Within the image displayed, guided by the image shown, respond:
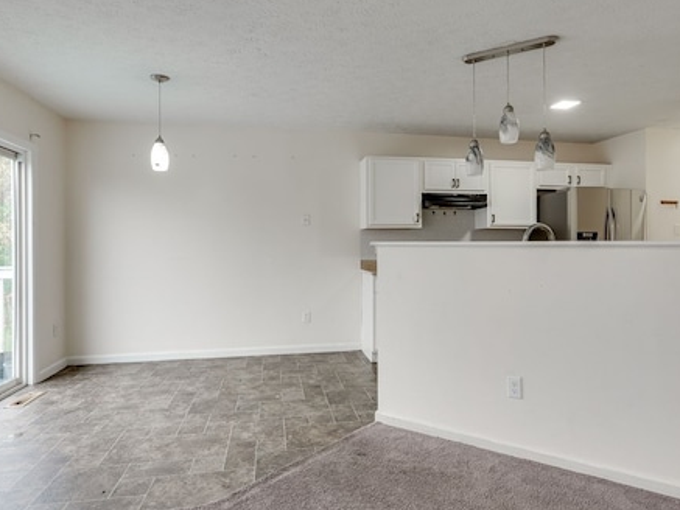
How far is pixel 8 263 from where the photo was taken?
12.1 feet

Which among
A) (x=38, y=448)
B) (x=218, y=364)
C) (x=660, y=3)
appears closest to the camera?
(x=660, y=3)

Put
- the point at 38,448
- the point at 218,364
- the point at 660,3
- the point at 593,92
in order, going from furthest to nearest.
1. the point at 218,364
2. the point at 593,92
3. the point at 38,448
4. the point at 660,3

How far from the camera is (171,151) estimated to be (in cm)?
452

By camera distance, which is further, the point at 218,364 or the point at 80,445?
the point at 218,364

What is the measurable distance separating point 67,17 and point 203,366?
3204mm

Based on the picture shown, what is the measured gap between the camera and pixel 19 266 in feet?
12.3

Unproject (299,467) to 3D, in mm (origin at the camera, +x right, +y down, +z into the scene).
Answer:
(-223, 1193, 2330)

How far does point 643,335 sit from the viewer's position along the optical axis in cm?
207

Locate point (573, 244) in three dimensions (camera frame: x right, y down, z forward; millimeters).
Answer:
(1302, -59, 2230)

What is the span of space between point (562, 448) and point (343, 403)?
1575 mm

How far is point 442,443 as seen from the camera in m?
2.55

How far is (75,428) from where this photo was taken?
2.92m

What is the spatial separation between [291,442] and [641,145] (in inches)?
188

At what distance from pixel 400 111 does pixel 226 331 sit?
9.99ft

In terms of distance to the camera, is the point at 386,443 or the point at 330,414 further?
the point at 330,414

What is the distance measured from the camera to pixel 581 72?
3.03 metres

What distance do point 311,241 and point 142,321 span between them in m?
2.05

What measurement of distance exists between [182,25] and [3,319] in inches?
119

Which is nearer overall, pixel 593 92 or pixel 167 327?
pixel 593 92

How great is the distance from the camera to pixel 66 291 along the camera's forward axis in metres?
4.41

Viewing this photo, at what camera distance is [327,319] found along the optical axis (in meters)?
4.85

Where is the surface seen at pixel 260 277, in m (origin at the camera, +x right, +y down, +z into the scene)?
(-0.90, 0.25, 4.72)
